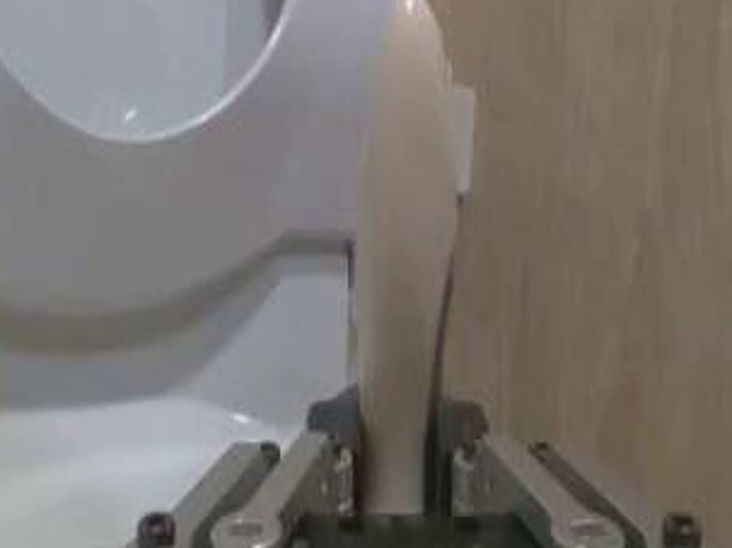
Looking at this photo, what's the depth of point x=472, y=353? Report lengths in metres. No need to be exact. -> 0.86m.
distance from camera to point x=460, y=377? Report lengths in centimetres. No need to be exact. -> 87cm.
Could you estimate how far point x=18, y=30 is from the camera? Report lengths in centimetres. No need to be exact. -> 43cm.
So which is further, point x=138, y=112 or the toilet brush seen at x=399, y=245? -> Point x=138, y=112.
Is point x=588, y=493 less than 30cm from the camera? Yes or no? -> Yes.
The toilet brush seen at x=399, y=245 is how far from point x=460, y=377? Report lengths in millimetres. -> 713mm.
